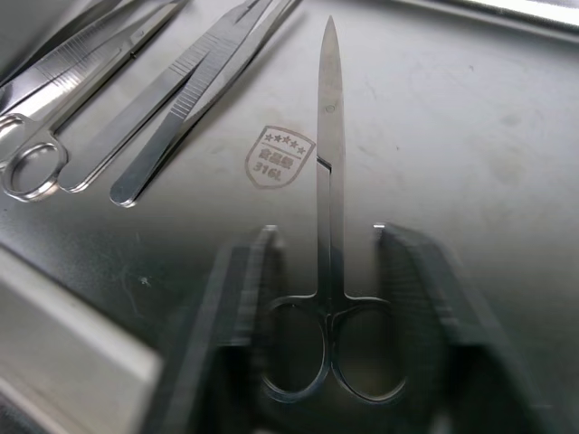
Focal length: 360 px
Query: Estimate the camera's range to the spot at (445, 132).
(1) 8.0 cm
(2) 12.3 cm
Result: (2) 12.3 cm
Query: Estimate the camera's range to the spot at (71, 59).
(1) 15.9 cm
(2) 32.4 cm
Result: (1) 15.9 cm
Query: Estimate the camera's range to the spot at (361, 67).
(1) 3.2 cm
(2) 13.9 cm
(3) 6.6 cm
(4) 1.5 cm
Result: (2) 13.9 cm
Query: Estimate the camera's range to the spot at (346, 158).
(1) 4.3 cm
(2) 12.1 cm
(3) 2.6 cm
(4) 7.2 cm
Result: (2) 12.1 cm
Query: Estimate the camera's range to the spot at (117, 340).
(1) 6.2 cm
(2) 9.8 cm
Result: (2) 9.8 cm
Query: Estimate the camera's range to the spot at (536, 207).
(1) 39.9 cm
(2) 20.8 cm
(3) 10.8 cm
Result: (3) 10.8 cm
